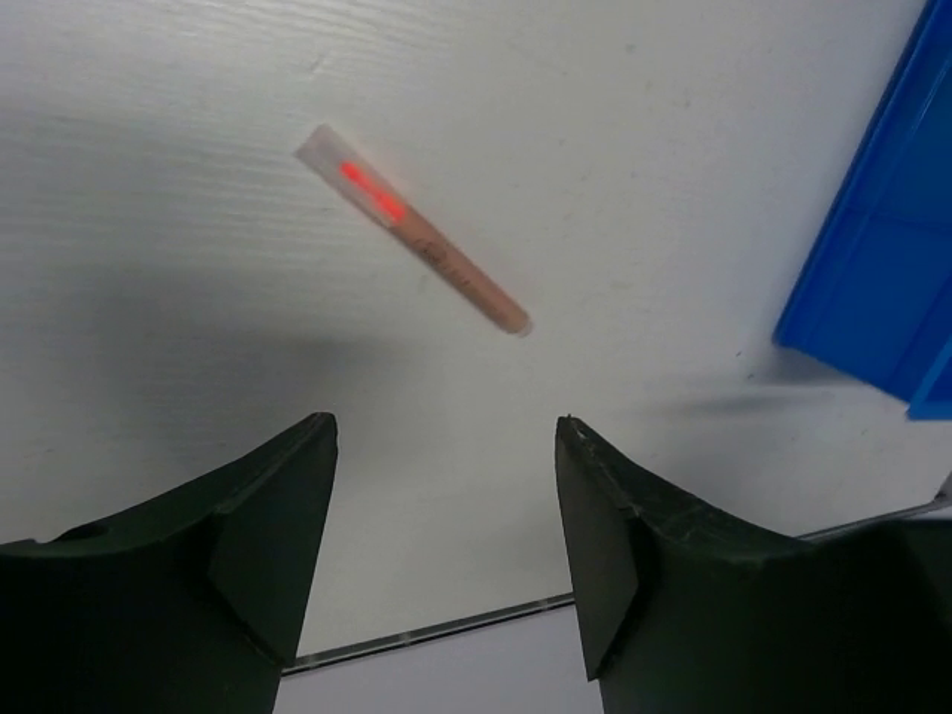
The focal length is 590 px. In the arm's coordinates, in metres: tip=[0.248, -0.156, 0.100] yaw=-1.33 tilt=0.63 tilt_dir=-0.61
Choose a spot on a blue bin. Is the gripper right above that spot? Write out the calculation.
Blue bin: at (867, 311)
Spot straight below the gripper: (338, 308)
Offset right in the image ~ 0.267 m
Offset up in the image ~ -0.036 m
Image right, in the arm's axes = (cos(yaw), sin(yaw)) = (cos(-1.33), sin(-1.33)) = (0.238, -0.971)
Image up, in the arm's axes = (-sin(yaw), cos(yaw)) = (0.971, 0.238)
Move = offset right * image right + offset up * image up = 0.267 * (0.238, -0.971) + (-0.036) * (0.971, 0.238) = (0.029, -0.268) m
New position = tip + move = (0.248, -0.156) + (0.029, -0.268) = (0.277, -0.424) m
Distance to move = sqrt(0.029**2 + (-0.268)**2) = 0.270 m
Lined up (within 0.02 m)? 0.270 >= 0.02, so no
